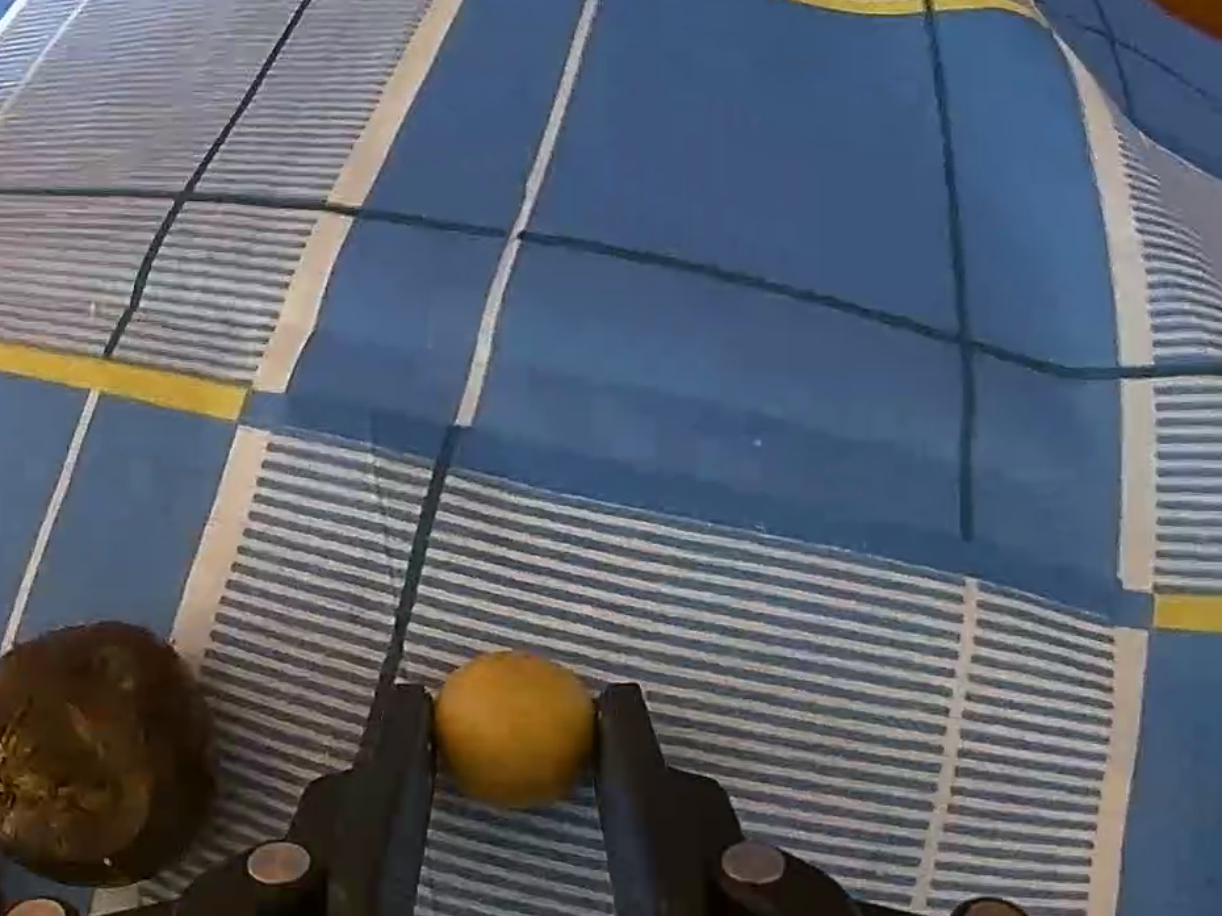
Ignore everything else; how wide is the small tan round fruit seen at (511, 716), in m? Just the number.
0.022

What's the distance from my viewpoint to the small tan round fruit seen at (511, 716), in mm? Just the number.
109

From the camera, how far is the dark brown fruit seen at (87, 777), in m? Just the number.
0.103

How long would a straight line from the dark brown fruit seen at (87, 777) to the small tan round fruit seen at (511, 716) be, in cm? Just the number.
6.4

